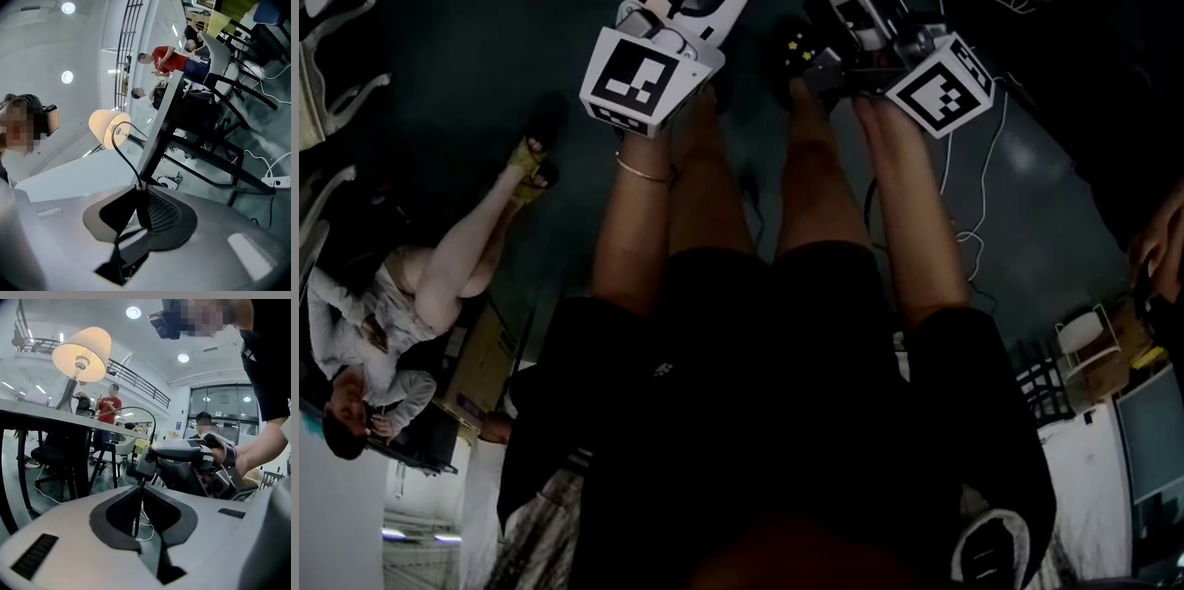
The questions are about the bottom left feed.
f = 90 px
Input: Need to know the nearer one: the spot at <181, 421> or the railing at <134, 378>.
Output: the railing at <134, 378>
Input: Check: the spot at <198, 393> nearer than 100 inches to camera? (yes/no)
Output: no
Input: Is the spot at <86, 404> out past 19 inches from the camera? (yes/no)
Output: yes
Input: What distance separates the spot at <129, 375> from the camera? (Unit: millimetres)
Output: 3143 millimetres
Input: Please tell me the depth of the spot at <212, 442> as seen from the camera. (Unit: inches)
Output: 5.5 inches
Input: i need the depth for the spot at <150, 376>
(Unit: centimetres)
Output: 378.6 centimetres
